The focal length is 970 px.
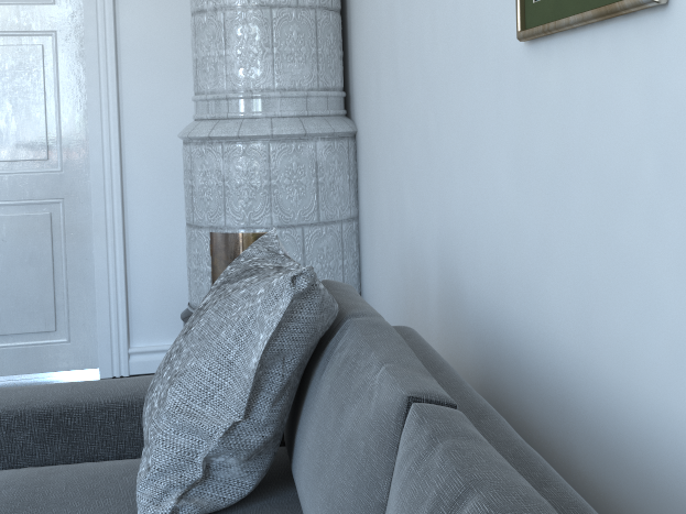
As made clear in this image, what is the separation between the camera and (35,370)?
4.34 meters

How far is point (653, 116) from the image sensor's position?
1.27 m

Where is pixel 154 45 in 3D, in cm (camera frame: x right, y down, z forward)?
(-81, -91, 416)

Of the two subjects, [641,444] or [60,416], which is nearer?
[641,444]

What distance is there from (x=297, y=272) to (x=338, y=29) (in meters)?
2.31

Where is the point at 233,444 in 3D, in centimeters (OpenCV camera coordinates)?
(-18, 32, 173)

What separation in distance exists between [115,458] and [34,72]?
245 cm

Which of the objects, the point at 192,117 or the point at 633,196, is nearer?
the point at 633,196

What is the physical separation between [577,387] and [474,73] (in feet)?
2.61

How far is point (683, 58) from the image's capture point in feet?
3.84

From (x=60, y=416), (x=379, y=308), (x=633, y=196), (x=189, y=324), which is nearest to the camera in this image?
(x=633, y=196)

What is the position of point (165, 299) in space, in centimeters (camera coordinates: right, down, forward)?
(-77, 18, 432)

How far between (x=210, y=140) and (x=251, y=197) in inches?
10.6

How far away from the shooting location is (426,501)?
1063 millimetres

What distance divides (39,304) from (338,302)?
2667mm

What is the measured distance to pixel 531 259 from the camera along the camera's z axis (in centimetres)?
182

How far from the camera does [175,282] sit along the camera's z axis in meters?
4.32

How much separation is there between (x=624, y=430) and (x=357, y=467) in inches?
15.8

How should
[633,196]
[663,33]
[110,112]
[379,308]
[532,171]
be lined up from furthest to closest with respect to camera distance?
[110,112] → [379,308] → [532,171] → [633,196] → [663,33]

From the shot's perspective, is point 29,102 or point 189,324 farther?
point 29,102

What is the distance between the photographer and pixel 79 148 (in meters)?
4.23

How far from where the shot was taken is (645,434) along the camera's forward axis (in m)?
1.38

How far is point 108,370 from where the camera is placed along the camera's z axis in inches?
169
